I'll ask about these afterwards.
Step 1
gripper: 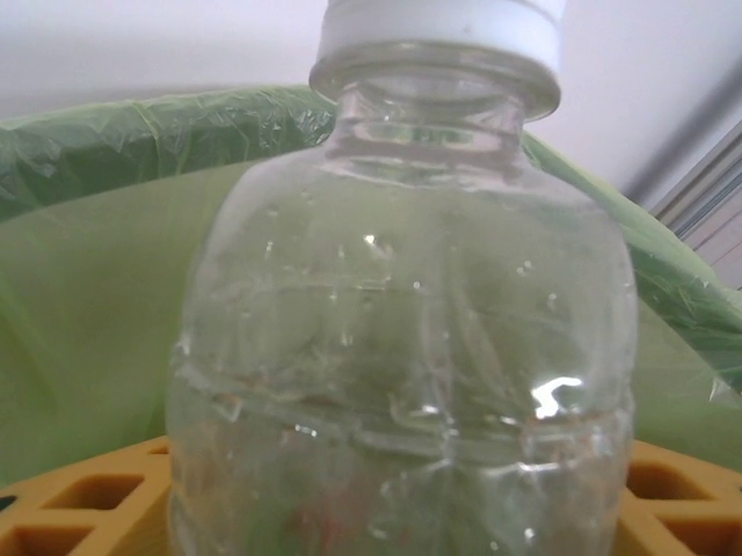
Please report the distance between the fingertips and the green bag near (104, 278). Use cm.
Approx. 12.4 cm
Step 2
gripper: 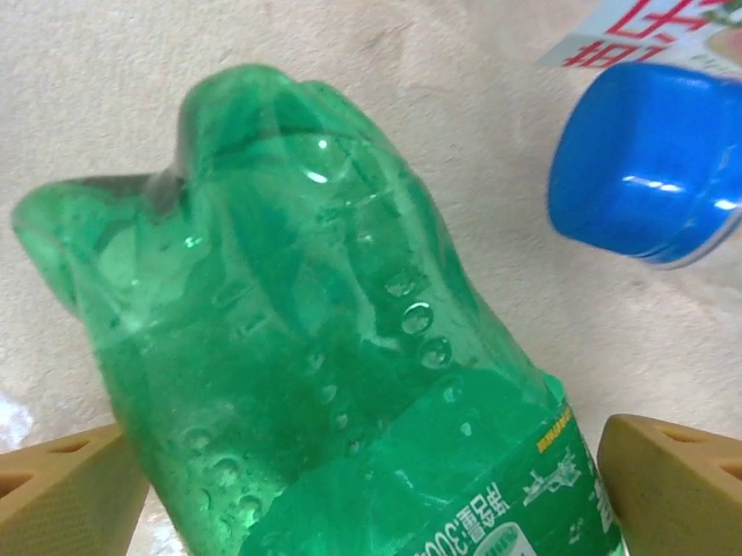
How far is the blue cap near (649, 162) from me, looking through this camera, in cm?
Approx. 6.3 cm
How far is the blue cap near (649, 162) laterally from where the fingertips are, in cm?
Right by 3.9 cm
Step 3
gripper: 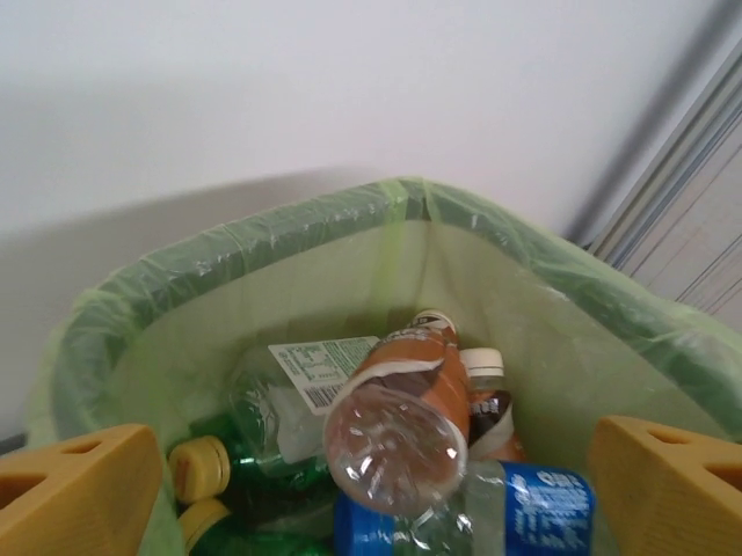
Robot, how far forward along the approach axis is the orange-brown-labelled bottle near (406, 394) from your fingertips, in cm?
Approx. 6.6 cm
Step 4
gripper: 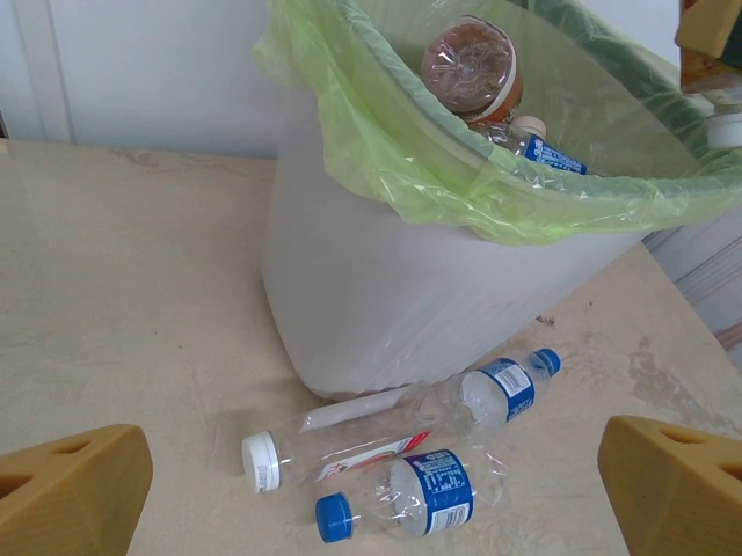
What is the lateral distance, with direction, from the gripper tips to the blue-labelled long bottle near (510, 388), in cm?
Right by 13.1 cm
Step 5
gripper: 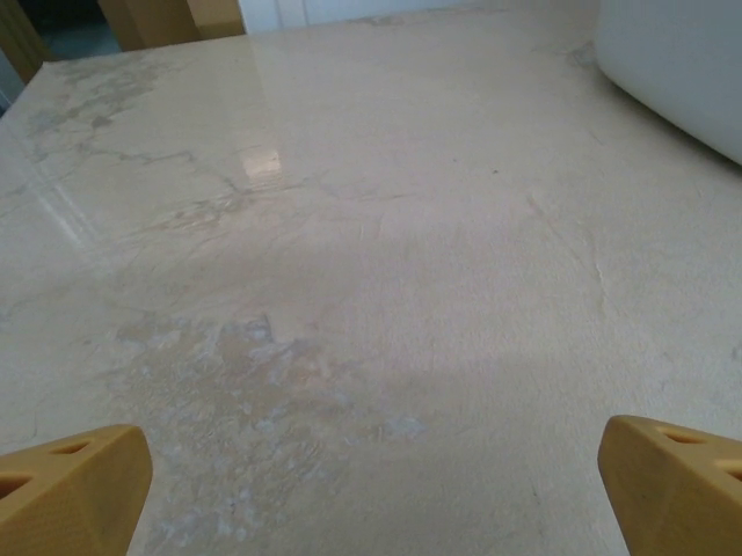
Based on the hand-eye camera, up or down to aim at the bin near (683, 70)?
Up
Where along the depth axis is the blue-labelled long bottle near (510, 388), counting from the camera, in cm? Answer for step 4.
Approx. 41.8 cm
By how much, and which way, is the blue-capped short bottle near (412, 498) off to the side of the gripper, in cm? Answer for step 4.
Right by 3.2 cm
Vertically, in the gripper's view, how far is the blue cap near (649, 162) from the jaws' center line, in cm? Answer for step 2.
Up by 5.8 cm
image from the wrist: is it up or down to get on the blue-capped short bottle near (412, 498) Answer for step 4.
Down
